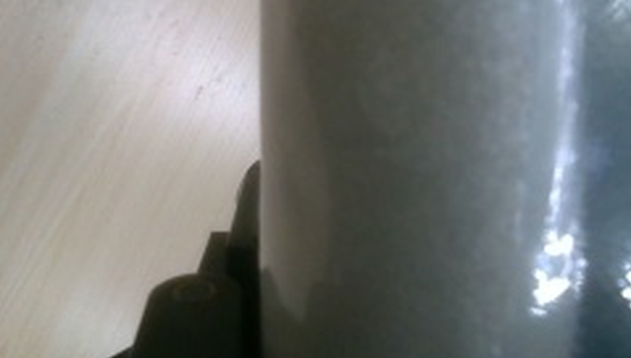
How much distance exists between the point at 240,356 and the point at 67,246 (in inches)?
10.95

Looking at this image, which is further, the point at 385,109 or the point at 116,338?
the point at 116,338

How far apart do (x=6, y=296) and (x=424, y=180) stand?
28.3cm

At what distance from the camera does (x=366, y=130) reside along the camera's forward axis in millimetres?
57

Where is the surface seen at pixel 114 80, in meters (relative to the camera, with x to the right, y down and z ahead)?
(-0.101, -0.049, 0.284)

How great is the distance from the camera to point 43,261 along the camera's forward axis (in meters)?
0.298

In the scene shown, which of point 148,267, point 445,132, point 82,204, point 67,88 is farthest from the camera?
point 148,267

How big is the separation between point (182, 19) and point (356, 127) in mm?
284

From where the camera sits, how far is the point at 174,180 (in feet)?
1.329

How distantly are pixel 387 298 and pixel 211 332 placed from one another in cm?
2.2

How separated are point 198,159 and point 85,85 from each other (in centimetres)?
16.9

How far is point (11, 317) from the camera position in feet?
0.966

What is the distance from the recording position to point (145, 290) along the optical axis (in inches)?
17.68

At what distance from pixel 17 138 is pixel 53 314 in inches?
5.41

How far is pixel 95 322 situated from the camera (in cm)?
38.8

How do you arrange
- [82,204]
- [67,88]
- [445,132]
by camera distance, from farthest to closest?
[82,204] > [67,88] > [445,132]

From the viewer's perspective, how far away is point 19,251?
10.84 inches

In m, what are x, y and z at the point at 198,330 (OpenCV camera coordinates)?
(-0.014, 0.018, 0.069)

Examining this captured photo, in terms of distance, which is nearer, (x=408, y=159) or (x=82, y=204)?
(x=408, y=159)

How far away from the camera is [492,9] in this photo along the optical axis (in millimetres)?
53

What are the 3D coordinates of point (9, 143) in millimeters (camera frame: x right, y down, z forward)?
(-128, -15, 236)

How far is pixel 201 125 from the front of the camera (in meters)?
0.404
